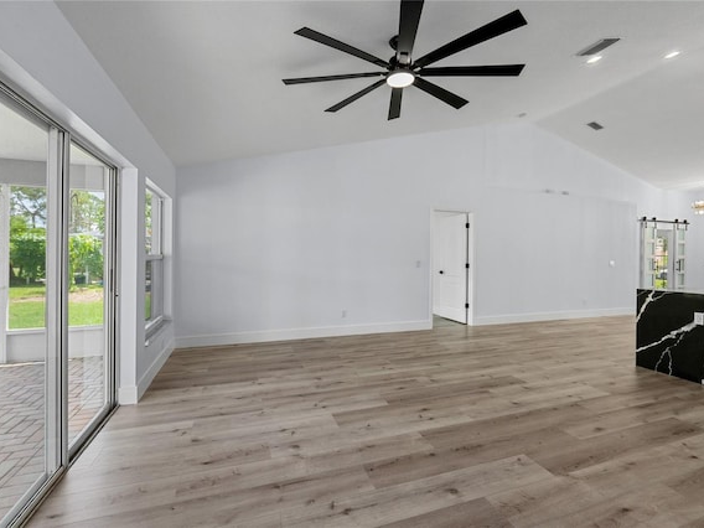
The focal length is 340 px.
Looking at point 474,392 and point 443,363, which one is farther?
point 443,363

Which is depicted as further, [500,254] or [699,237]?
[699,237]

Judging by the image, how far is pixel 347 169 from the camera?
5.37m

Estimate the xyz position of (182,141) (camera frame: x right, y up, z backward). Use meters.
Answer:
(-1.80, 1.30, -3.66)

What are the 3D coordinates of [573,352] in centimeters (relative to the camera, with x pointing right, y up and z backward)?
(292, -117, -454)

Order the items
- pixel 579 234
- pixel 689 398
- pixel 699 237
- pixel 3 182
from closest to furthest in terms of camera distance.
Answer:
pixel 3 182 → pixel 689 398 → pixel 579 234 → pixel 699 237

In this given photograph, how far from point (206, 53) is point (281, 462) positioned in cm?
263

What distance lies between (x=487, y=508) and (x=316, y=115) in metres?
3.68

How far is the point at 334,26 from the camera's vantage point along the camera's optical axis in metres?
2.32

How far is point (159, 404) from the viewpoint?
9.51 feet

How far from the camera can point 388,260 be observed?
18.4ft

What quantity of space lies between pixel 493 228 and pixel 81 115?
609 cm

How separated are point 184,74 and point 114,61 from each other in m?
0.43

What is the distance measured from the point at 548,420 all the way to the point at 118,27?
3.76 metres

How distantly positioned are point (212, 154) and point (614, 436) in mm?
4833

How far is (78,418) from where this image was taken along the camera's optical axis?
2371 millimetres

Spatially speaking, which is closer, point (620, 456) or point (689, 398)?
point (620, 456)

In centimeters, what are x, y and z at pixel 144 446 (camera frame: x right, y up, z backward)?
(-136, -120, -226)

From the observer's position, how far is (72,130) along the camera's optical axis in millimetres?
1993

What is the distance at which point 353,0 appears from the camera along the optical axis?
206 centimetres

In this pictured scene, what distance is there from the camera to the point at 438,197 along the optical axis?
234 inches

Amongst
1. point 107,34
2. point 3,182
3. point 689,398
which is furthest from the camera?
point 689,398

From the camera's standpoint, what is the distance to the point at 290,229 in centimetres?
510
